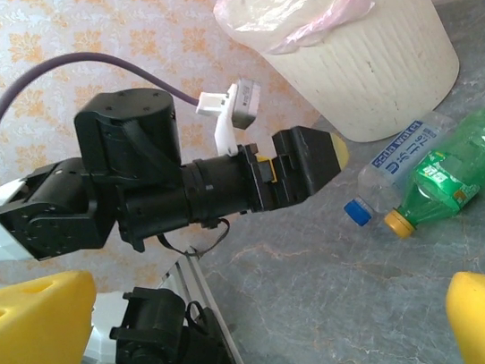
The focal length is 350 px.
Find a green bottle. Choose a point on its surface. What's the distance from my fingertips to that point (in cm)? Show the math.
Where the fingertips would meet: pixel (272, 288), depth ≈ 9.3 cm
Green bottle: pixel (483, 146), depth ≈ 33.8 cm
Forward = object depth − fingertip depth = 33.8 − 9.3 = 24.5 cm
Right of the fingertips ≈ 20.6 cm
Down from the fingertips ≈ -4.6 cm
Total distance = √(forward² + right² + down²) = √(24.5² + 20.6² + (-4.6)²) = 32.3 cm
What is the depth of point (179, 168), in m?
0.287
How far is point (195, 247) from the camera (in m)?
0.759
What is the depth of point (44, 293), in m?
0.076
